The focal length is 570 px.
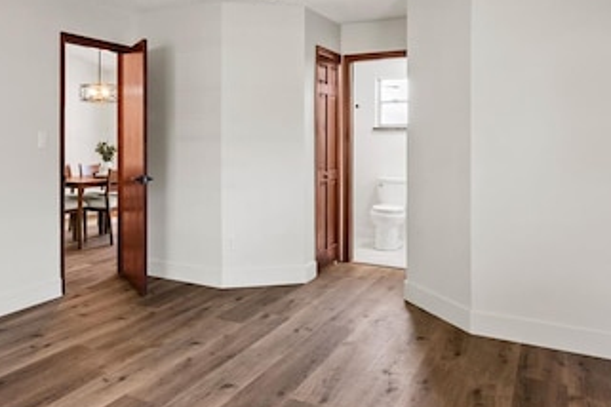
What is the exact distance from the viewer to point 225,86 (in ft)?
15.9

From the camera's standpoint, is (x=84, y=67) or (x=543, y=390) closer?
(x=543, y=390)

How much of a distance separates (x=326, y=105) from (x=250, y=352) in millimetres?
2888

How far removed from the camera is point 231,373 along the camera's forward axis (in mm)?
3251

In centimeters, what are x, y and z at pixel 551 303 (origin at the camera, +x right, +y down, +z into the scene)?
(146, 59, 399)

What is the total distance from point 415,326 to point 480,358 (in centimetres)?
60

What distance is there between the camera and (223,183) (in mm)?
4920

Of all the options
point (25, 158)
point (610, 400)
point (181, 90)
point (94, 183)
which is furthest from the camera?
point (94, 183)

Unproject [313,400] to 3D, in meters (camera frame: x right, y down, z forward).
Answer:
(0.01, 0.97, 3.02)

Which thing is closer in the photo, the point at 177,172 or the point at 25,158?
the point at 25,158

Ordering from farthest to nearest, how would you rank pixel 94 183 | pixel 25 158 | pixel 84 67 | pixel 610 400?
pixel 84 67 > pixel 94 183 > pixel 25 158 > pixel 610 400

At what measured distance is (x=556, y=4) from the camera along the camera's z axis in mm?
3757

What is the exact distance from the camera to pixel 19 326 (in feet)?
12.2

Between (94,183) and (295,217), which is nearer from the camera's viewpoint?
(295,217)

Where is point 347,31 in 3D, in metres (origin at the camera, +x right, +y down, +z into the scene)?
(0.41, -1.79, 5.88)

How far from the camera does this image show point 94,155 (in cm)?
916

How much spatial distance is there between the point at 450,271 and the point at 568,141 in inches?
46.1

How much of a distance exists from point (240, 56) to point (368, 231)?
11.7ft

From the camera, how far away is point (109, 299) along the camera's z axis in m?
4.45

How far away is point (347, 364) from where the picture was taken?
138 inches

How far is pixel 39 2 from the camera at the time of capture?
3980 mm

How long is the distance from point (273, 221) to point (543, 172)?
2.16 meters

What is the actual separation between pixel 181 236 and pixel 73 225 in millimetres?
2295
